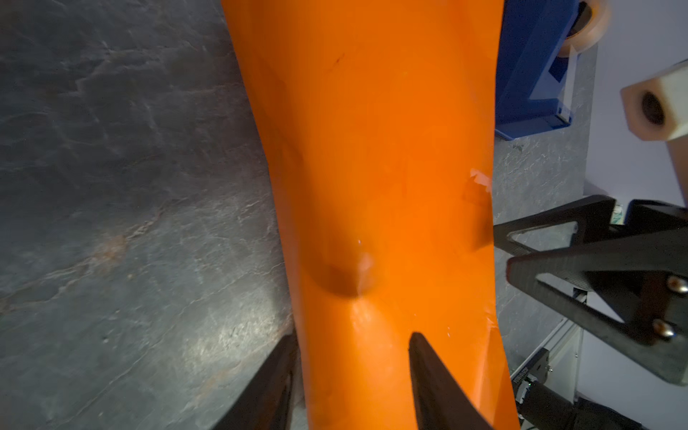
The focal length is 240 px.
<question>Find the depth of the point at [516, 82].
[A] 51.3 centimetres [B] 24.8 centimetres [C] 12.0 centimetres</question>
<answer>B</answer>
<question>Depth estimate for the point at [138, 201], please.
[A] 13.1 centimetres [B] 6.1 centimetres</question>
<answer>A</answer>
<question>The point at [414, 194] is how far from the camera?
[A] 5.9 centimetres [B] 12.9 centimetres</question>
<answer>B</answer>
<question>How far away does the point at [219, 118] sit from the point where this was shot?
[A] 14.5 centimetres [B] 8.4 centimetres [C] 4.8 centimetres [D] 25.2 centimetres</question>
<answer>A</answer>
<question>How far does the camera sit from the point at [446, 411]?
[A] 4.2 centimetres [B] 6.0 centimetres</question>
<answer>B</answer>
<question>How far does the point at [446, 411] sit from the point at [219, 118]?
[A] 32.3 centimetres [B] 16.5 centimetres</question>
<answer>B</answer>
